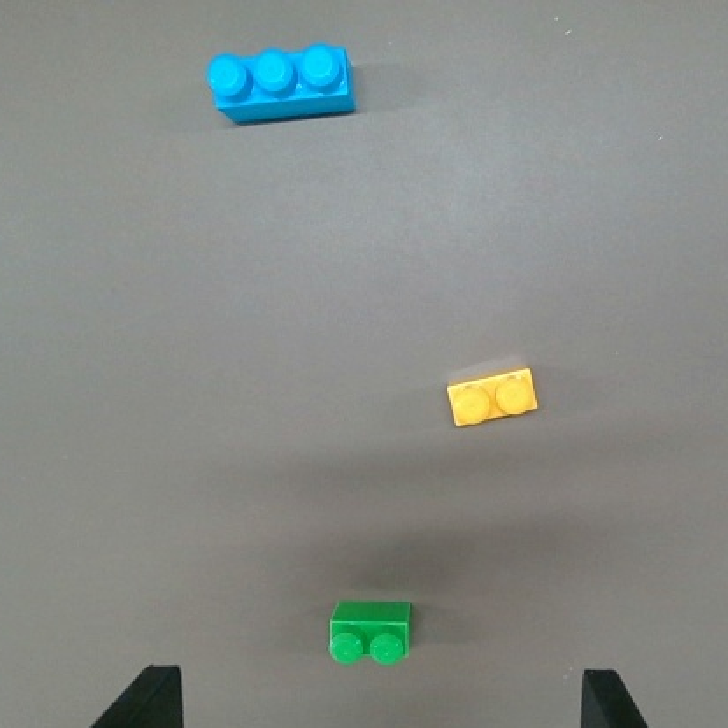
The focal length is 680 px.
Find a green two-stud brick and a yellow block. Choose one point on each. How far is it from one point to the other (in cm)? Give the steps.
Green two-stud brick: pixel (374, 630), depth ≈ 53.5 cm
Yellow block: pixel (506, 393), depth ≈ 49.2 cm
Offset in the image plane ≈ 20.9 cm
Depth offset = 53.5 − 49.2 = 4.3 cm
Total distance = √(offset in the image plane² + depth offset²) = √(20.9² + 4.3²) = 21.3 cm
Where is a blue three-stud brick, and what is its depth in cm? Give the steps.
Position in the image: (269, 86)
Opposite edges: (212, 91), (352, 76)
Size in the image = √((352 − 212)² + (91 − 76)²) = 141 px
True size ≈ 9.5 cm
Depth = focal length × true size ÷ size in the image = 680 × 9.5 ÷ 141 = 45.8 cm
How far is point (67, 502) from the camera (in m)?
0.562
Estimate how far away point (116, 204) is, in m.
0.517
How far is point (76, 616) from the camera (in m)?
0.581
